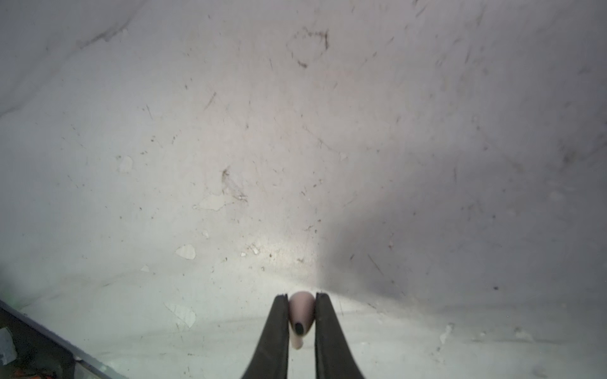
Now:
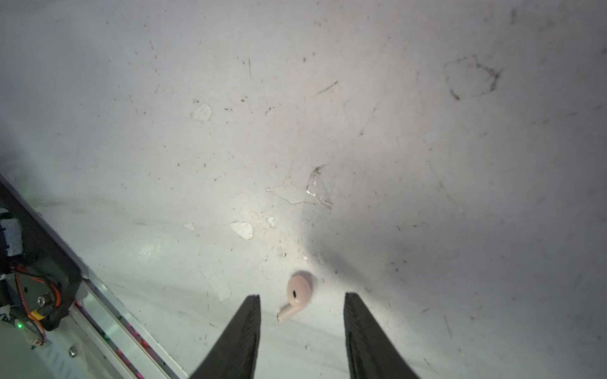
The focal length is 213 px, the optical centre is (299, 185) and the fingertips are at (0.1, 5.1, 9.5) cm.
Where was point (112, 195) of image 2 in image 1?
[77, 269]
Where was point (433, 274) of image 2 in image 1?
[345, 221]
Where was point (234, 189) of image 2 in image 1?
[169, 219]
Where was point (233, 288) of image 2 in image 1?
[196, 310]
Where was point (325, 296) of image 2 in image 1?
[270, 282]
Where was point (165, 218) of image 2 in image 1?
[124, 270]
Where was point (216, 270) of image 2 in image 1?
[177, 300]
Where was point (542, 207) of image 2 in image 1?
[401, 124]
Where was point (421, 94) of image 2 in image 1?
[278, 75]
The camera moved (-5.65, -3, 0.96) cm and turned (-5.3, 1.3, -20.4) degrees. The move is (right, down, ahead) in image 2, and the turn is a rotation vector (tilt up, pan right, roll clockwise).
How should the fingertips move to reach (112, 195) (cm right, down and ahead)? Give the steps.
Same point in image 1: (77, 269)
Lens distortion: small
With the camera's turn undone = (77, 269) rotated by (5.3, -1.3, 20.4) degrees = (58, 166)
Disparity in x = 58 - 112 = -54 px
Pixels from centre = 58 - 299 = -241 px
Depth = (focal length · move right - pixels from centre · move ahead) / disparity = (213 · (-5.65) - (-241) · 0.96) / (-54) = (-1203.45 - (-231.36)) / (-54) = -972.09 / (-54) = 18.0 cm
Right of the camera = (x - centre x) · depth / focal length = (112 - 299) · 18.0 / 213 = -15.8 cm
Down from the camera = (y - centre y) · depth / focal length = (195 - 185) · 18.0 / 213 = 0.8 cm
Offset = (right, down, depth) - fingertips = (-15.8, 0.8, 18.0) - (0.1, 5.1, 9.5) = (-15.9, -4.3, 8.5) cm
Would the fingertips close on that exact spot? no
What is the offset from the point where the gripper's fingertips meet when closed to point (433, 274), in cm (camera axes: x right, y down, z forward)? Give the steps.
Same point in image 1: (345, 221)
Lens distortion: small
With the camera's turn undone = (345, 221) rotated by (5.3, -1.3, 20.4) degrees = (328, 214)
Disparity in x = 328 - 433 = -105 px
Pixels from centre = 328 - 299 = 29 px
Depth = (focal length · move right - pixels from centre · move ahead) / disparity = (213 · (-5.65) - 29 · 0.96) / (-105) = (-1203.45 - 27.84) / (-105) = -1231.29 / (-105) = 11.7 cm
Right of the camera ≈ 7.4 cm
Down from the camera ≈ 4.6 cm
Offset = (right, down, depth) - fingertips = (7.4, 4.6, 11.7) - (0.1, 5.1, 9.5) = (7.3, -0.5, 2.2) cm
Would the fingertips close on that exact spot? no
